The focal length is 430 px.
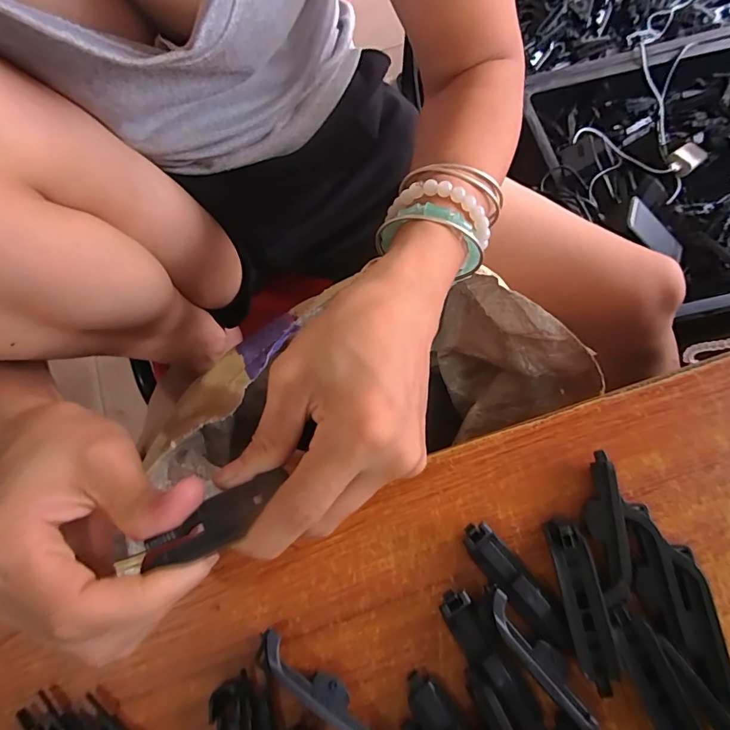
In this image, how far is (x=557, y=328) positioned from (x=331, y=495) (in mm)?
208

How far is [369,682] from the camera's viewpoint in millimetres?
217

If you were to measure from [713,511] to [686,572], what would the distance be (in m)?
0.044

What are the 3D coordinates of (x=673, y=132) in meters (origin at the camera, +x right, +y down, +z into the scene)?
(0.505, -0.381, 0.706)

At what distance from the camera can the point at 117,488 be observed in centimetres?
16.6

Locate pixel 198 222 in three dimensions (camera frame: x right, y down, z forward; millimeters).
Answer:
(-117, -100, 303)

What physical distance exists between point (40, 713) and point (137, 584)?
0.142 m

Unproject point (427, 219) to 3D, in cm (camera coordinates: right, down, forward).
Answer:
(3.0, -7.1, 21.0)

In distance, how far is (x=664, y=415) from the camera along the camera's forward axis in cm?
24.9

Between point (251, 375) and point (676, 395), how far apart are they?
263mm

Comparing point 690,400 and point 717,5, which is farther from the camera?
point 717,5

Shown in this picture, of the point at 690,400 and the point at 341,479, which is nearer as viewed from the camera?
the point at 341,479

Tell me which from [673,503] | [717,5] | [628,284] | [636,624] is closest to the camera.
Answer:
[636,624]

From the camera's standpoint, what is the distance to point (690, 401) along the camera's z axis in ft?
0.824

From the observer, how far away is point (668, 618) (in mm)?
210

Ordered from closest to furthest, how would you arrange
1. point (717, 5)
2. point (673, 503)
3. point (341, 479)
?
point (341, 479) → point (673, 503) → point (717, 5)

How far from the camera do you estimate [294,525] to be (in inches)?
6.12

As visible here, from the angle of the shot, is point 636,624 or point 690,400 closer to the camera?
point 636,624

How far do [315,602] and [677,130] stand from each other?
881mm

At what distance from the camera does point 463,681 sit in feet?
0.711

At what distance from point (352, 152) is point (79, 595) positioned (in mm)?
356

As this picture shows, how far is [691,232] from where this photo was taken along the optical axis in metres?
0.648

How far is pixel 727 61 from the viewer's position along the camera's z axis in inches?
28.82
